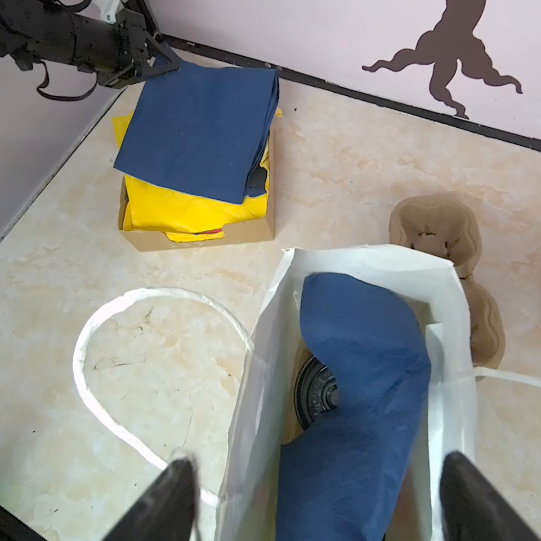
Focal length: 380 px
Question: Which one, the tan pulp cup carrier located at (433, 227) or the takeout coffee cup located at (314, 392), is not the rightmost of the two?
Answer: The takeout coffee cup.

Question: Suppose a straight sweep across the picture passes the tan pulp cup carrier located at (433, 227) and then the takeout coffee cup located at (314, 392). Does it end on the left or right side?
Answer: Left.

